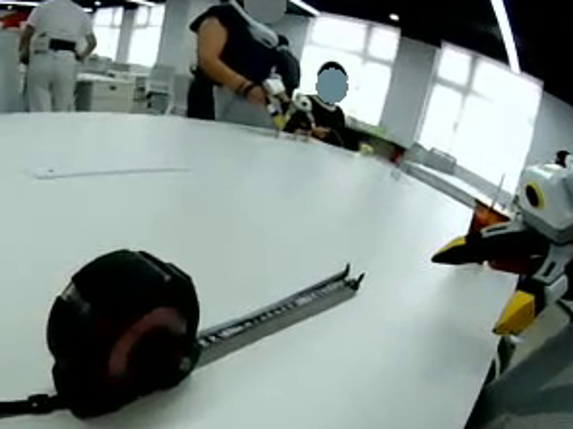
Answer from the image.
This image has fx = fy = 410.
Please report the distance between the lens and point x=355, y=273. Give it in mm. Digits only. 523
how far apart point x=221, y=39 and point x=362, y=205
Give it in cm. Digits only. 105.8
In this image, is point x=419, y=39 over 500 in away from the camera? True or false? False.
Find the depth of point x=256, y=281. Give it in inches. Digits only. 16.1
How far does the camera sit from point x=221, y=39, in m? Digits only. 1.602
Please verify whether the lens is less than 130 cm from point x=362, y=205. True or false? True.
